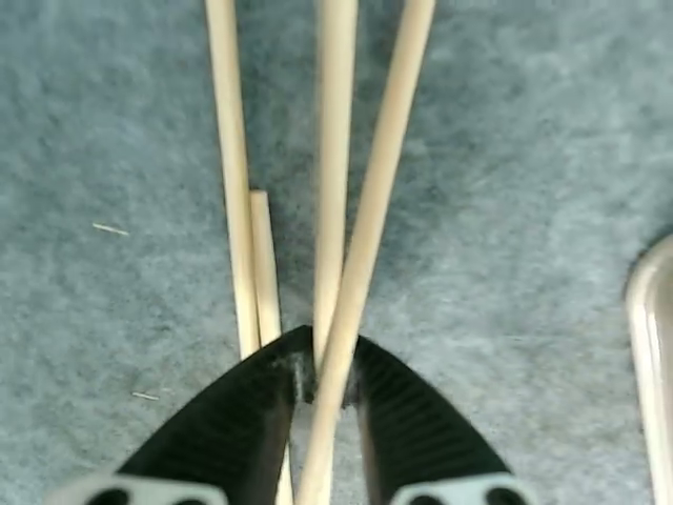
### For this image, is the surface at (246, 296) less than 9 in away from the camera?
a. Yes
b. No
a

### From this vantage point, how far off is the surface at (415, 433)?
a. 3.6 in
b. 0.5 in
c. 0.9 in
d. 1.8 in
a

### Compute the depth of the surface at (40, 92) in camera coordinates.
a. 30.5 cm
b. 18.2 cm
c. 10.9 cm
c

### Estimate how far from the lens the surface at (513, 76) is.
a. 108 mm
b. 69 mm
a

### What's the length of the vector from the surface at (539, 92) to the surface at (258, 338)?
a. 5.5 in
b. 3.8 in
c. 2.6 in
b

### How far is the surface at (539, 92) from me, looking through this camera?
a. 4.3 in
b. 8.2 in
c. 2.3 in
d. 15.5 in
a

